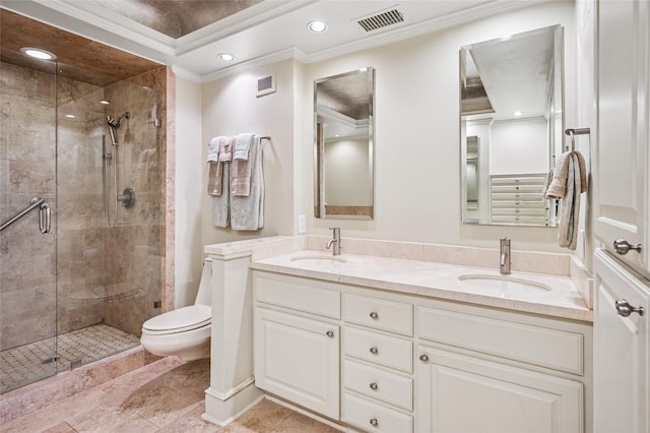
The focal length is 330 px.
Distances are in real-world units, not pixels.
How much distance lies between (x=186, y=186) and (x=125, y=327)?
1.30 m

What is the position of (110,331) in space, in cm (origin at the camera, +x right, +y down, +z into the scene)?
(-180, 97, 276)

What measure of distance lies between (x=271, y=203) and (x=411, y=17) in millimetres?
1498

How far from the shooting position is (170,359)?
256 centimetres

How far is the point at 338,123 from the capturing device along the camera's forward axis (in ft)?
7.58

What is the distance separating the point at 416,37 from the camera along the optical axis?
201 centimetres

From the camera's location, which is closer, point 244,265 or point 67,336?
point 244,265

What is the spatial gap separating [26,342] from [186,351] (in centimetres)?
150

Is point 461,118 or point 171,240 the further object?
point 171,240

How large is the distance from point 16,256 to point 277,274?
2206mm

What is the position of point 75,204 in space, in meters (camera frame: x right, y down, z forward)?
(-2.06, -0.10, 2.72)

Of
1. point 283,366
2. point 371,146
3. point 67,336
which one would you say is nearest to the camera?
point 283,366

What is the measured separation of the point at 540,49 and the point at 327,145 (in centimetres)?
133

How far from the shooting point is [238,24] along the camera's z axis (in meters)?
2.07

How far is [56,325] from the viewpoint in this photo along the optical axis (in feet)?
8.63

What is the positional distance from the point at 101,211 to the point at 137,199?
0.34m

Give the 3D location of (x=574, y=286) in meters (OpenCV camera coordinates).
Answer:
(1.07, 0.30, 1.41)

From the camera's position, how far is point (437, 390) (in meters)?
1.37

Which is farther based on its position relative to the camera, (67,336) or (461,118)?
(67,336)

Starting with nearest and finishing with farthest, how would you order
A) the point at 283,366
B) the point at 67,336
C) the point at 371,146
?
the point at 283,366
the point at 371,146
the point at 67,336

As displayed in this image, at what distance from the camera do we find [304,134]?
244cm

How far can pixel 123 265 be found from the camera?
2.86 metres

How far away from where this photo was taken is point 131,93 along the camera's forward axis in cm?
278
